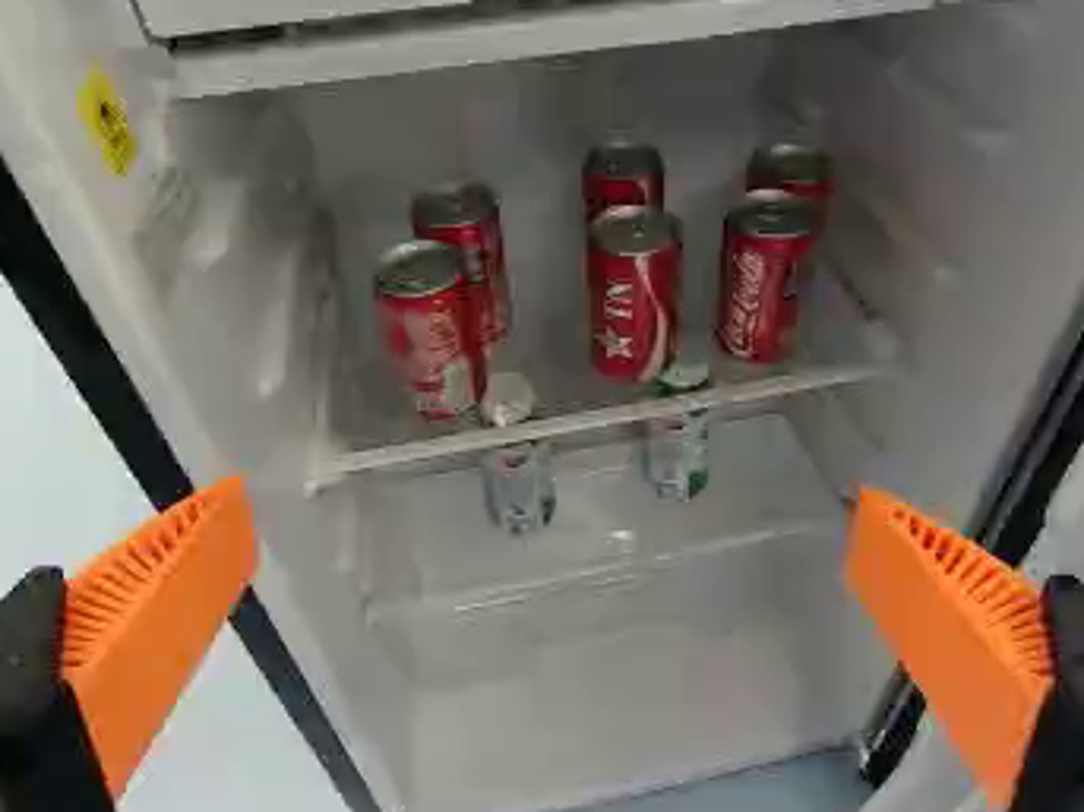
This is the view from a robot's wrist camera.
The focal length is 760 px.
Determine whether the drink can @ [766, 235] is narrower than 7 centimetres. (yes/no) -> yes
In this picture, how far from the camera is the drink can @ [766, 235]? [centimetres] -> 44.7 centimetres
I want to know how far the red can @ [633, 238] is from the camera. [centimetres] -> 44.9 centimetres
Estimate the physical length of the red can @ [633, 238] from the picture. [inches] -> 4.3 inches
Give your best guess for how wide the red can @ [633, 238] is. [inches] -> 2.1 inches
